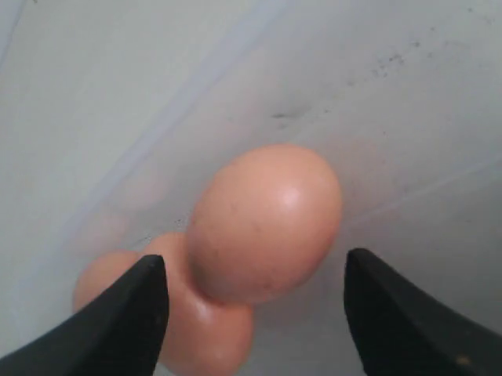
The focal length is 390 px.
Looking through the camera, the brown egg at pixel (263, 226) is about 10.9 cm away.
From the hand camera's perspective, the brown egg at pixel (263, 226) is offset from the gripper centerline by 2.1 cm up.
